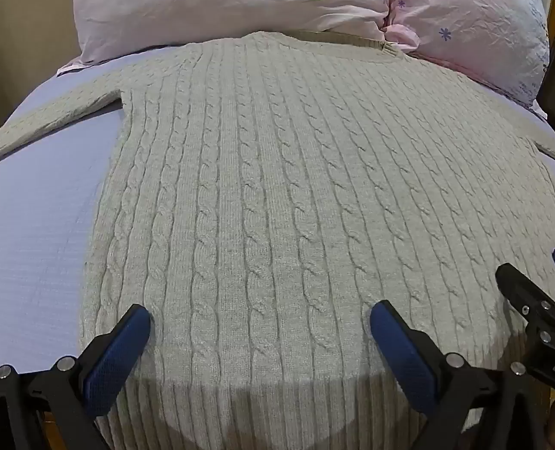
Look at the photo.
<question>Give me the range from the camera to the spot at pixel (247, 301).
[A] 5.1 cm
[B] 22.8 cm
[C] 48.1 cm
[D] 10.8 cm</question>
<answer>[D]</answer>
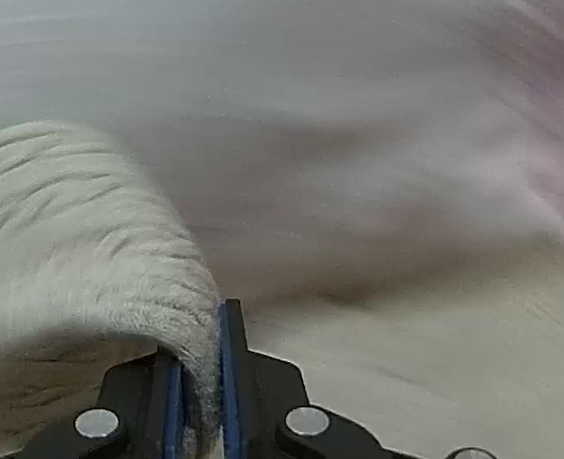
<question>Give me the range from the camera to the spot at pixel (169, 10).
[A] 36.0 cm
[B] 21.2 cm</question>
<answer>[B]</answer>
